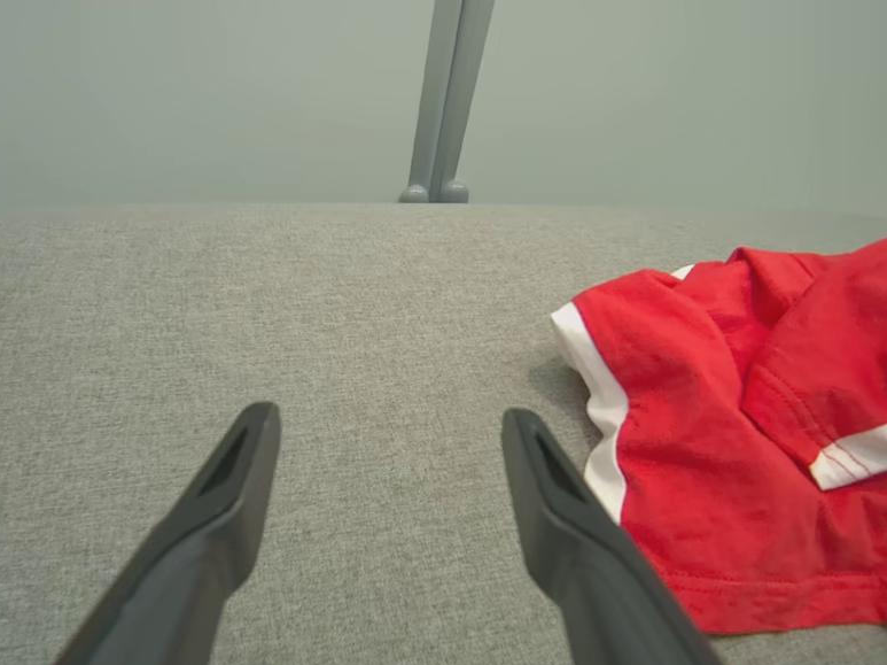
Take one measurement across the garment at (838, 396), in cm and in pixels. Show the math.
Real size ≈ 14.3 cm
Endpoints: (828, 256), (855, 622)
Apparent size = √((855 − 828)² + (622 − 256)²) = 367 px
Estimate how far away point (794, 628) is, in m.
0.188
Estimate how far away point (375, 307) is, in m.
0.285
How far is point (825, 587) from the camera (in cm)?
19.5
